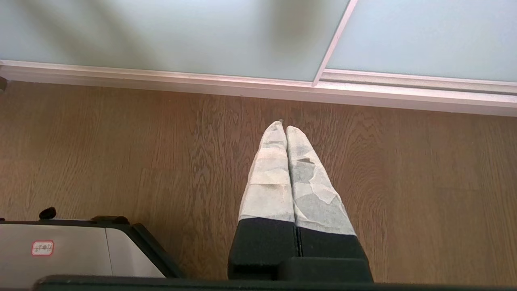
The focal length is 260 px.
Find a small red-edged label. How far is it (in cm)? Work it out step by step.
Location: (42, 245)
Endpoints: (32, 248), (54, 247)
Apparent size = sqrt((54 - 32)^2 + (248 - 247)^2) = 22 px
True size: about 3.4 cm
Distance = focal length * true size / apparent size = 260 * 3.4 / 22 = 40.2 cm
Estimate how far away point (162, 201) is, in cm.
68.9
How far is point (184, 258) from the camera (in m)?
0.659
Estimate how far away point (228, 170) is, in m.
0.713
